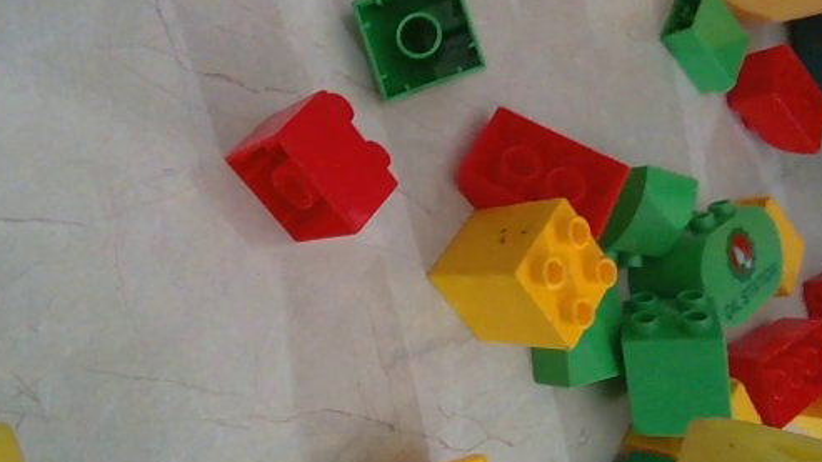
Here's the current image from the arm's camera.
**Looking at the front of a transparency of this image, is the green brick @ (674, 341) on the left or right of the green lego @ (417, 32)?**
right

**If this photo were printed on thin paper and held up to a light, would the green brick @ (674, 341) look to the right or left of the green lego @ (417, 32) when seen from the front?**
right

